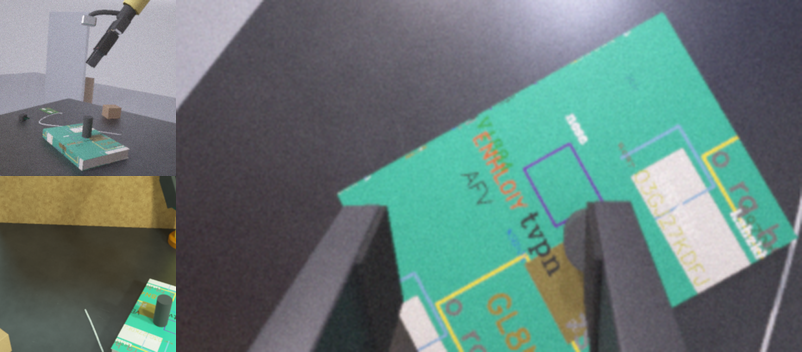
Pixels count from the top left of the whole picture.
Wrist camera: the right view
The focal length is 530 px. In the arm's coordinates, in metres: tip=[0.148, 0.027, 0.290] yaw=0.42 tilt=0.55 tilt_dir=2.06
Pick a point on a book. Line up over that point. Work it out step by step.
Book: at (524, 191)
Where the gripper would land: (538, 208)
Gap right in the image ≈ -0.009 m
Gap up in the image ≈ 0.010 m
Image right, in the arm's axes = (cos(yaw), sin(yaw)) = (cos(0.42), sin(0.42)) = (0.913, 0.408)
Image up, in the arm's axes = (-sin(yaw), cos(yaw)) = (-0.408, 0.913)
Move = gap right * image right + gap up * image up = -0.009 * (0.913, 0.408) + 0.010 * (-0.408, 0.913) = (-0.012, 0.005) m
New position = tip + move = (0.148, 0.027) + (-0.012, 0.005) = (0.136, 0.032) m
Length of the move = sqrt((-0.012)^2 + 0.005^2) = 0.013 m
Lined up before moving (within 0.02 m)? 0.013 < 0.02, so yes
